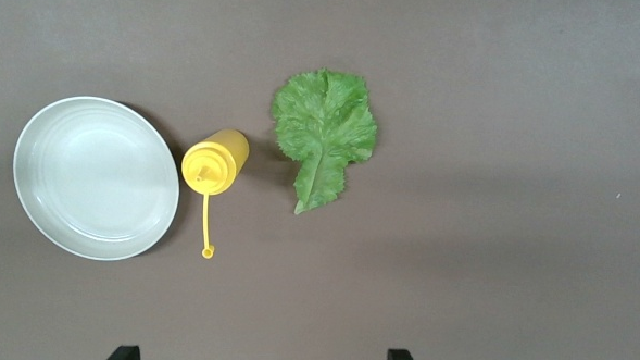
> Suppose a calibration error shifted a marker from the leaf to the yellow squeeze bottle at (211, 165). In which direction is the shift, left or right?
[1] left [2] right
1
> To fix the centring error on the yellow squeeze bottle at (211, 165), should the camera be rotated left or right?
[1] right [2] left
2
